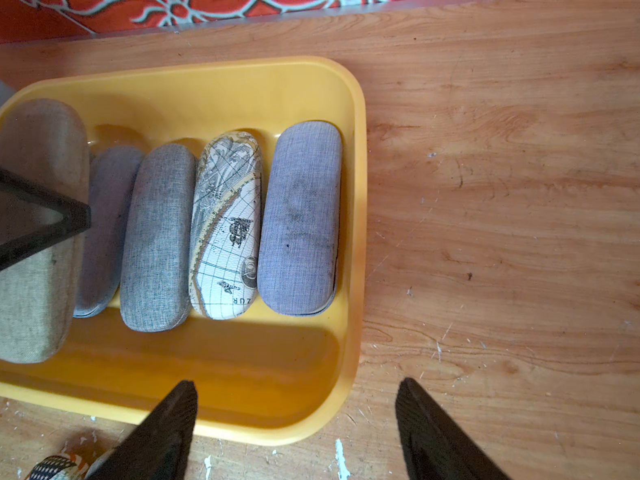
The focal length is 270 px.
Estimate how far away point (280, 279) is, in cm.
20.6
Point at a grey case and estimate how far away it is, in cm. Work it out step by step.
Location: (299, 241)
Endpoints: (295, 315), (304, 122)
Span in pixels = sqrt((304 - 295)**2 + (315 - 122)**2) = 193 px
Physical span ~ 15.7 cm
Distance from the camera = focal length * physical span / span in pixels = 270 * 15.7 / 193 = 22.0 cm
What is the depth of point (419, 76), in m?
0.276
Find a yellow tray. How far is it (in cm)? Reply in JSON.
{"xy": [271, 367], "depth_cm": 22.2}
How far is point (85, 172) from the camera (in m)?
0.183
